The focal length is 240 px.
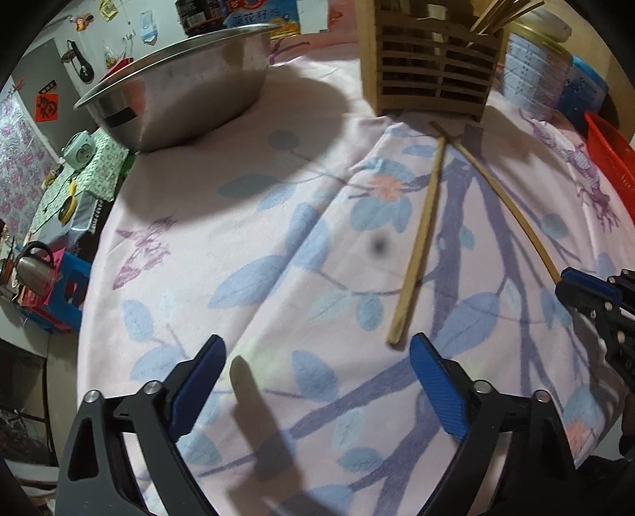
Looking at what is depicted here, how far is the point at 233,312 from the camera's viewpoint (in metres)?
0.133

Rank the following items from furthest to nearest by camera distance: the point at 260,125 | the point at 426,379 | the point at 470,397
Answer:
1. the point at 260,125
2. the point at 426,379
3. the point at 470,397

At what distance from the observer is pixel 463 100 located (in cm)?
18.5

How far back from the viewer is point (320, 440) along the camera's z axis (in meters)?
0.098

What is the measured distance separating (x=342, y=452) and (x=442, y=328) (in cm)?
8.3

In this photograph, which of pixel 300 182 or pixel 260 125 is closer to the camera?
pixel 300 182

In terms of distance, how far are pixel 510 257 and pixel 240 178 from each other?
8.46 inches

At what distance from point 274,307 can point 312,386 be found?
0.155 feet

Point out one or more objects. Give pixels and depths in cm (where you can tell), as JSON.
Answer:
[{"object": "steel bowl", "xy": [177, 90], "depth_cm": 14.5}, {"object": "slatted wooden utensil holder", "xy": [430, 68]}, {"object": "pink floral tablecloth", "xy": [246, 222], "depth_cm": 16.1}]

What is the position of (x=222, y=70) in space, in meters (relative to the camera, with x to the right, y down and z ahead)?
(-0.089, -0.185, 0.155)

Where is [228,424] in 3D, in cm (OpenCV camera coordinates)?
(-4.8, 8.1, 10.3)

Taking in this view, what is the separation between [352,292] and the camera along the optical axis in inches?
5.19

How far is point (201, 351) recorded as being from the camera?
0.308 ft

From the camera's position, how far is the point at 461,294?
0.125 meters

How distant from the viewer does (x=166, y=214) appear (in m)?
0.175

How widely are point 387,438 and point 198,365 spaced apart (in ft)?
0.308

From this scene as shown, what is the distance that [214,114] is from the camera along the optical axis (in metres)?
0.202

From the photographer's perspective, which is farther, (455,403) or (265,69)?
(265,69)
